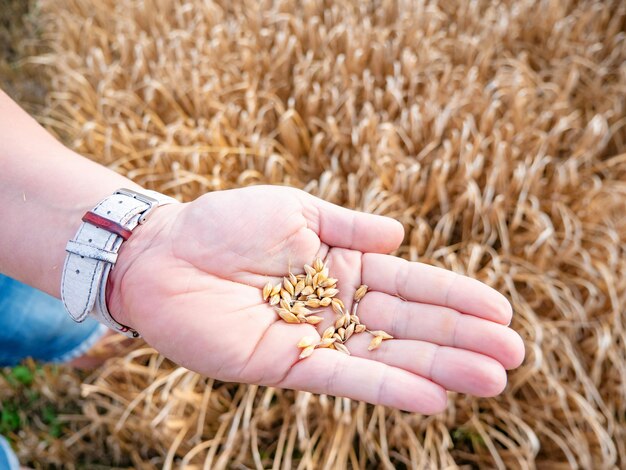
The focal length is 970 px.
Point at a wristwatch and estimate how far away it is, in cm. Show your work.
Position in the image: (103, 253)
Edges: (74, 320), (130, 190)
Span in the image = sqrt((130 - 74)^2 + (320 - 190)^2) = 142 px
Physical span: about 5.8 cm
Distance from the camera = focal length * physical span / span in the image = 970 * 5.8 / 142 = 39.6 cm
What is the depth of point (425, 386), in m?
0.370
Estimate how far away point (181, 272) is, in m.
0.394
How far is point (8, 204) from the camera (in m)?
0.410
